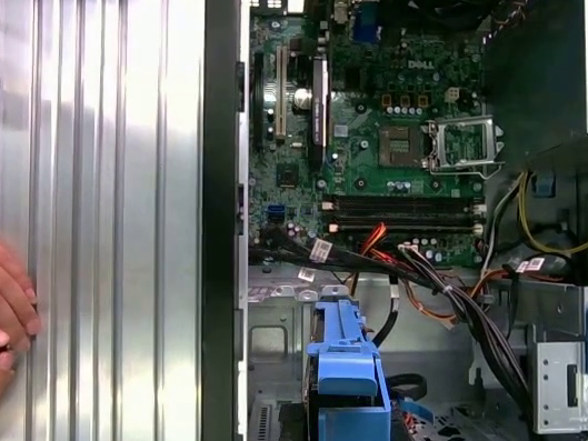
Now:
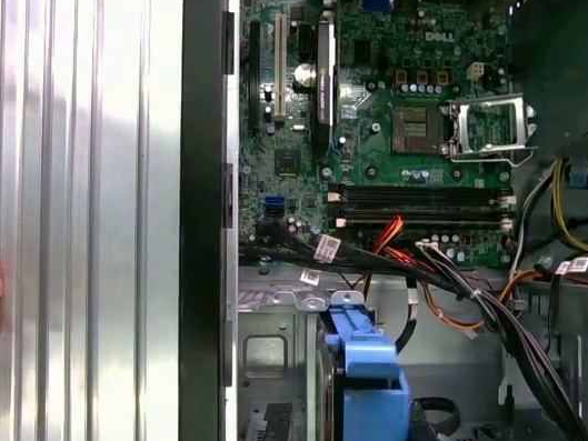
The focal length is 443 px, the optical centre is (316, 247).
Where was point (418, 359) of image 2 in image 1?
[402, 347]
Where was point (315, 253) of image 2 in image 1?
[310, 255]
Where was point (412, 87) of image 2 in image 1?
[396, 109]
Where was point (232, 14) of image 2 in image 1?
[243, 64]
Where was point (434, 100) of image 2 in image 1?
[415, 120]
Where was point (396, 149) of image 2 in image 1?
[382, 163]
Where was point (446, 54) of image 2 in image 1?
[426, 80]
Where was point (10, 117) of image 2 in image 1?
[46, 134]
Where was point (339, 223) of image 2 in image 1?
[332, 228]
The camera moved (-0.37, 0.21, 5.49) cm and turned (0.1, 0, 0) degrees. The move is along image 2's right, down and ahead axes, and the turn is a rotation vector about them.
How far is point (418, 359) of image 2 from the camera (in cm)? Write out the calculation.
Same point in image 1: (402, 347)
Lens distortion: small
Corrected for the turn = (402, 347) rotated by (-0.1, 0, 0) degrees = (402, 348)
Parallax in x = 402 - 418 = -16 px
Pixels from centre = 402 - 316 = 86 px
Depth = (focal length * move right - pixels from centre * move ahead) / parallax = (443 * (-0.37) - 86 * 5.49) / (-16) = (-163.91 - 472.14) / (-16) = -636.05 / (-16) = 39.8 cm
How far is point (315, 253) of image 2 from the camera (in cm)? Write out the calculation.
Same point in image 1: (310, 255)
Lens distortion: small
Corrected for the turn = (310, 255) rotated by (-0.1, 0, 0) degrees = (310, 256)
Parallax in x = 310 - 315 = -5 px, too small to triangulate
Depth: about 30.2 cm
